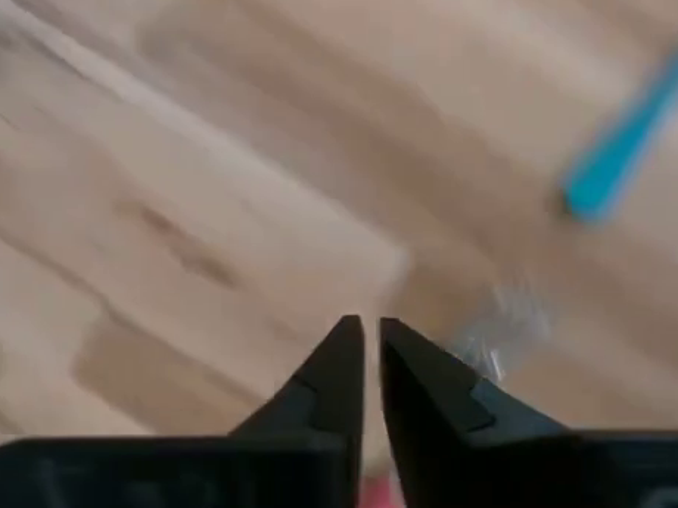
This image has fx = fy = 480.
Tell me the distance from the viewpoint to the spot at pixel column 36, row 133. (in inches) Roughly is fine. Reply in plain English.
In this image, the depth of the spot at pixel column 36, row 133 is roughly 8 inches.
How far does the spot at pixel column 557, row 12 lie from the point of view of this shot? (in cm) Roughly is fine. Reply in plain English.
From the viewpoint of this photo, the spot at pixel column 557, row 12 is 18 centimeters away.
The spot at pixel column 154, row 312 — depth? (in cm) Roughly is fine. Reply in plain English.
Relative to the camera, the spot at pixel column 154, row 312 sits at a depth of 21 centimeters.
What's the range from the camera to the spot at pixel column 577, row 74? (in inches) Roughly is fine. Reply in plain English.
The camera is separated from the spot at pixel column 577, row 74 by 7 inches.
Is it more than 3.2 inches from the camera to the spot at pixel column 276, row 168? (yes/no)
yes
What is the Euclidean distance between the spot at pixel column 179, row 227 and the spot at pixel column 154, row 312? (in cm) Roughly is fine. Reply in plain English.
The vector from the spot at pixel column 179, row 227 to the spot at pixel column 154, row 312 has a length of 4 centimeters.
